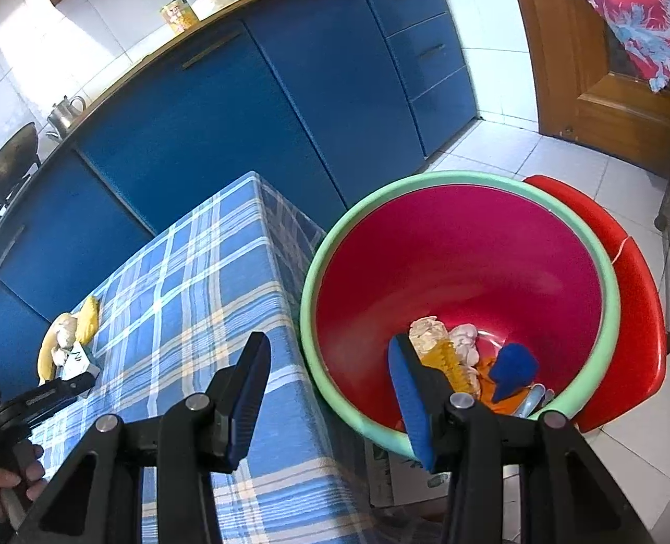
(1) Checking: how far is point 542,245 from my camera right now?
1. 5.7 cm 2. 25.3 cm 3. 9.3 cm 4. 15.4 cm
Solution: 2
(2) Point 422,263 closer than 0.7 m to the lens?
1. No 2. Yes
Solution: 2
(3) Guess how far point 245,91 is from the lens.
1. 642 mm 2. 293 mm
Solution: 1
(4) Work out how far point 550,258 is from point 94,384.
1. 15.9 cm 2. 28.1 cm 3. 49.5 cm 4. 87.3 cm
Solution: 3
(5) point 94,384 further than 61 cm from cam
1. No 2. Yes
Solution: 1
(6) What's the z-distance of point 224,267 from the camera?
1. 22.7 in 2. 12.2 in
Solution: 2
